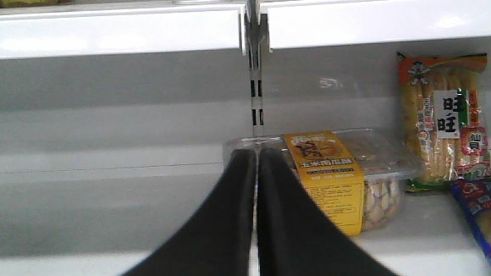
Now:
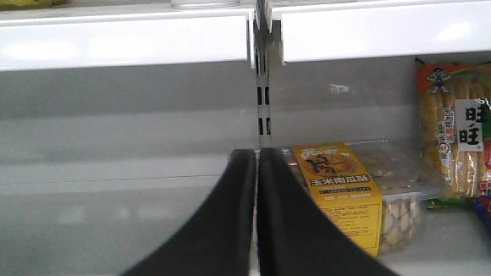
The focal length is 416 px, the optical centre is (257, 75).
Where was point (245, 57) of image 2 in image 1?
[237, 46]
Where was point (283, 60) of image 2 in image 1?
[269, 48]
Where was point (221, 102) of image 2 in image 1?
[216, 95]
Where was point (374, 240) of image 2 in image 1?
[357, 217]
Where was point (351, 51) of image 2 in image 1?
[328, 40]
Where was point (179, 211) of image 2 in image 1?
[177, 196]
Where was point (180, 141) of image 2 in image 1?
[178, 132]
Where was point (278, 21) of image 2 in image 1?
[265, 14]
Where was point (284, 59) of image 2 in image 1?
[271, 46]
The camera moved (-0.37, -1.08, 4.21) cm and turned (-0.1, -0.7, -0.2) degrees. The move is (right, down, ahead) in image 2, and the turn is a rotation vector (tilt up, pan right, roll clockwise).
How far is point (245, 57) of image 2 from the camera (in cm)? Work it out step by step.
Same point in image 1: (237, 46)
Lens distortion: small
With the camera's turn undone = (237, 46) rotated by (0.1, 0.7, 0.2) degrees = (242, 45)
Disparity in y = 45 − 57 = -12 px
Pixels from centre = 45 − 75 = -30 px
Depth = (focal length × move down − pixels from centre × move ahead) ÷ disparity = (416 × (-1.08) − (-30) × 4.21) ÷ (-12) = (-449.28 − (-126.3)) ÷ (-12) = -322.98 ÷ (-12) = 26.9 cm
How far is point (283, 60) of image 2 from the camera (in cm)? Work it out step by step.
Same point in image 1: (269, 48)
Lens distortion: small
With the camera's turn undone = (269, 48) rotated by (0.1, 0.7, 0.2) degrees = (274, 47)
Disparity in y = 47 − 60 = -13 px
Pixels from centre = 47 − 75 = -28 px
Depth = (focal length × move down − pixels from centre × move ahead) ÷ disparity = (416 × (-1.08) − (-28) × 4.21) ÷ (-13) = (-449.28 − (-117.88)) ÷ (-13) = -331.4 ÷ (-13) = 25.5 cm
